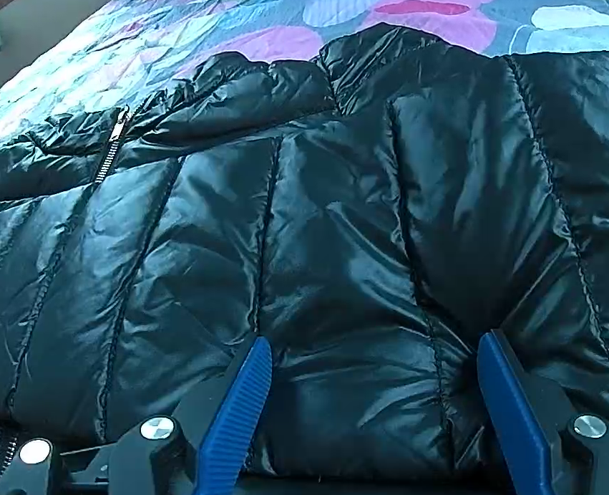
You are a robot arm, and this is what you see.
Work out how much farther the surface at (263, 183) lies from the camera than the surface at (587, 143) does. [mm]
49 mm

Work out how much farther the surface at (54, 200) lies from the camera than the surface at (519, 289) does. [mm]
101 mm

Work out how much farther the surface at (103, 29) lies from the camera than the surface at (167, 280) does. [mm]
689 mm

